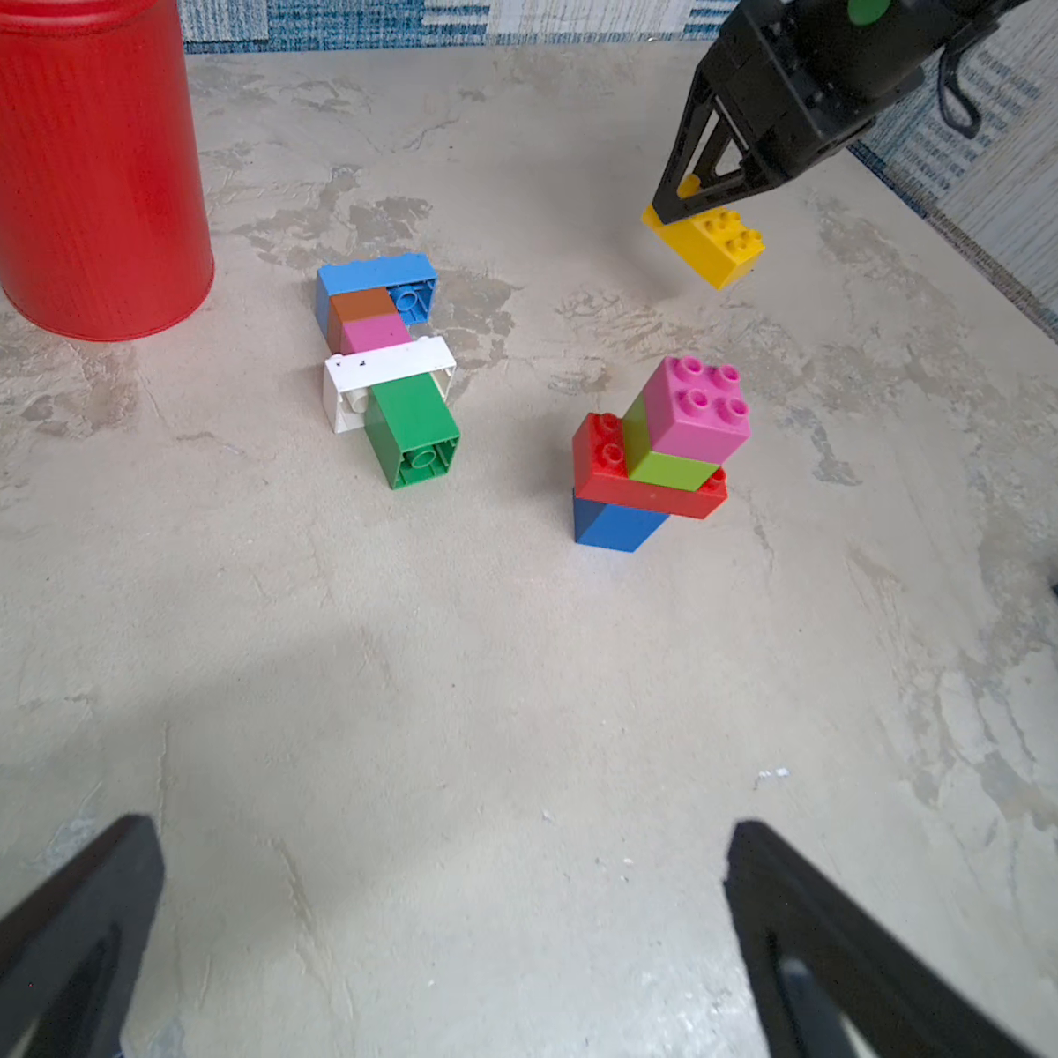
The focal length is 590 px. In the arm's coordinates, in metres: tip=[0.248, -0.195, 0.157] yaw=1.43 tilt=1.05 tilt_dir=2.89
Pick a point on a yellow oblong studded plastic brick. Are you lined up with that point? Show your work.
Yellow oblong studded plastic brick: at (714, 242)
Spot straight below the gripper: (372, 887)
Error right in the image ~ 0.177 m
Error up in the image ~ 0.311 m
Image right, in the arm's axes = (cos(yaw), sin(yaw)) = (cos(1.43), sin(1.43)) = (0.140, 0.990)
Image up, in the arm's axes = (-sin(yaw), cos(yaw)) = (-0.990, 0.140)
Move = error right * image right + error up * image up = 0.177 * (0.140, 0.990) + 0.311 * (-0.990, 0.140) = (-0.283, 0.219) m
Goal = tip + move = (0.248, -0.195) + (-0.283, 0.219) = (-0.035, 0.024) m
Length of the move = sqrt((-0.283)**2 + 0.219**2) = 0.358 m
Lined up (within 0.02 m)? 0.358 >= 0.02, so no
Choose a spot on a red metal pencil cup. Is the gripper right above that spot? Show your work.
Red metal pencil cup: at (50, 165)
Spot straight below the gripper: (372, 887)
Error right in the image ~ -0.150 m
Error up in the image ~ 0.224 m
Image right, in the arm's axes = (cos(yaw), sin(yaw)) = (cos(1.43), sin(1.43)) = (0.140, 0.990)
Image up, in the arm's axes = (-sin(yaw), cos(yaw)) = (-0.990, 0.140)
Move = error right * image right + error up * image up = -0.150 * (0.140, 0.990) + 0.224 * (-0.990, 0.140) = (-0.243, -0.117) m
Goal = tip + move = (0.248, -0.195) + (-0.243, -0.117) = (0.005, -0.312) m
Length of the move = sqrt((-0.243)**2 + (-0.117)**2) = 0.270 m
Lined up (within 0.02 m)? 0.270 >= 0.02, so no
